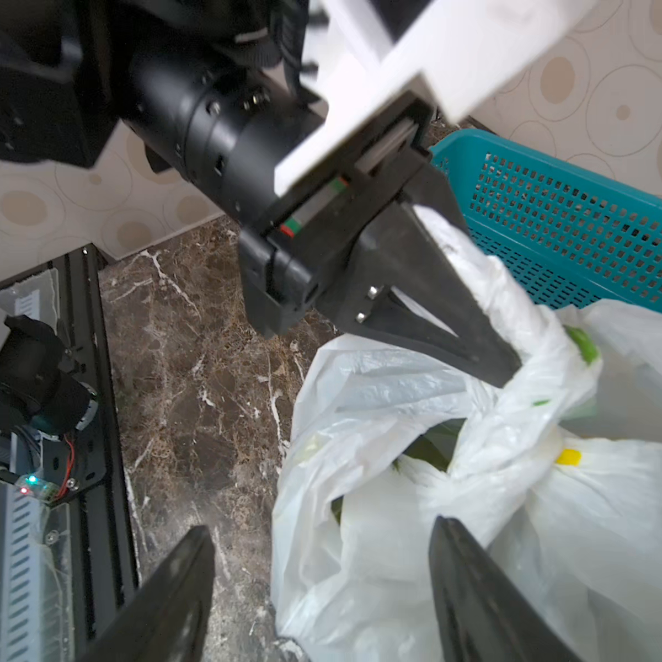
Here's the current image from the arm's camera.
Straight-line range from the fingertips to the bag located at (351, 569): 6 cm.
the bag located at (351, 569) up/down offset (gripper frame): 5 cm down.
